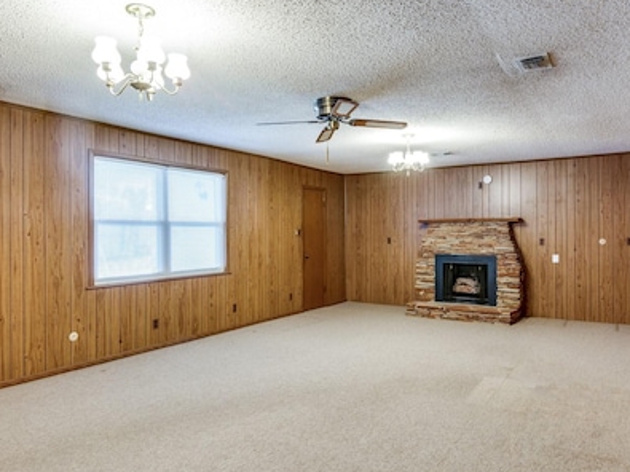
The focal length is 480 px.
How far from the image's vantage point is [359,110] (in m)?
4.50

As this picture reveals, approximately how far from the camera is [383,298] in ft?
28.8

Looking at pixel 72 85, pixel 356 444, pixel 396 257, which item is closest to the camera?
pixel 356 444

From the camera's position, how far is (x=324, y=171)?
8538mm

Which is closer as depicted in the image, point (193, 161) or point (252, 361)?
point (252, 361)

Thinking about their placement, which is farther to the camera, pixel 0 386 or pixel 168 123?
pixel 168 123

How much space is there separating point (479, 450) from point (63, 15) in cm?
333

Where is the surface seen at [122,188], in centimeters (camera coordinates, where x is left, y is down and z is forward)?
(208, -51, 526)

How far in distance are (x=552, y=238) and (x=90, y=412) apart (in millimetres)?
6458

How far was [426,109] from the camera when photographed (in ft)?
14.4

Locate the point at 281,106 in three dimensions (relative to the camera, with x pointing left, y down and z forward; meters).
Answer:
(0.29, -1.15, 4.29)

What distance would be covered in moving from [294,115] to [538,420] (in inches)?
129

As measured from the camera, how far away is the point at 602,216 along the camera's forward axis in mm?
6722

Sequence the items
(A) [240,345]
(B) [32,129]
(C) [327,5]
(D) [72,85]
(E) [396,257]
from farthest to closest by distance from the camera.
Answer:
(E) [396,257] → (A) [240,345] → (B) [32,129] → (D) [72,85] → (C) [327,5]

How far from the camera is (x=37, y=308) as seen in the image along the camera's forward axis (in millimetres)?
4443

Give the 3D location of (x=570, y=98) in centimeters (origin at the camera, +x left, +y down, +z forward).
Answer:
(-215, -116, 399)

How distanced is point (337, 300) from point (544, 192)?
13.0ft

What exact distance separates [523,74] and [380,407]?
2.63 m

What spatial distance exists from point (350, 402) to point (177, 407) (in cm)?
130

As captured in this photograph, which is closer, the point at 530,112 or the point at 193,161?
the point at 530,112

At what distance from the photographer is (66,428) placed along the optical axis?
3266 millimetres

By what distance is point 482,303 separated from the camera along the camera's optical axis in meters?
7.33

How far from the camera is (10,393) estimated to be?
4.02m
